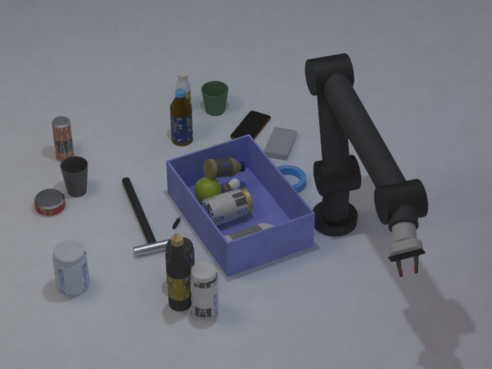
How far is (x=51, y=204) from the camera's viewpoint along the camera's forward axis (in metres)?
3.627

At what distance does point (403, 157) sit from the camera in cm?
383.6

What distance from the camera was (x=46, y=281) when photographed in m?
3.445

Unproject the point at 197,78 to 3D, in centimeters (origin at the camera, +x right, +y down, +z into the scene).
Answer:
(-15.4, -33.7, 413.8)

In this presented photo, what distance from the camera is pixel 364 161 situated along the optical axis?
10.642ft

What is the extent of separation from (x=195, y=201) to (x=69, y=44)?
1.021 m

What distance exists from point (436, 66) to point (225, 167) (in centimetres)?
92.5

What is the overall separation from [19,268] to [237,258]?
58.4cm

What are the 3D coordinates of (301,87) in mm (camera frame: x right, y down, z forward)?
(175, -305, 4100)

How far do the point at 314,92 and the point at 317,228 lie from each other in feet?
1.348

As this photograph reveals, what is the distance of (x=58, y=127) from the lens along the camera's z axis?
373.5 cm

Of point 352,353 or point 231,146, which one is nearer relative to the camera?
point 352,353

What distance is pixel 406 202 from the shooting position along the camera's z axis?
123.57 inches

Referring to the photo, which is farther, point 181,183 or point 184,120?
point 184,120

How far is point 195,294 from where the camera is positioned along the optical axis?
329.2cm

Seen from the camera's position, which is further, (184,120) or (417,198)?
(184,120)

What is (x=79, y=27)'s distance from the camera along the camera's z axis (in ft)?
14.299
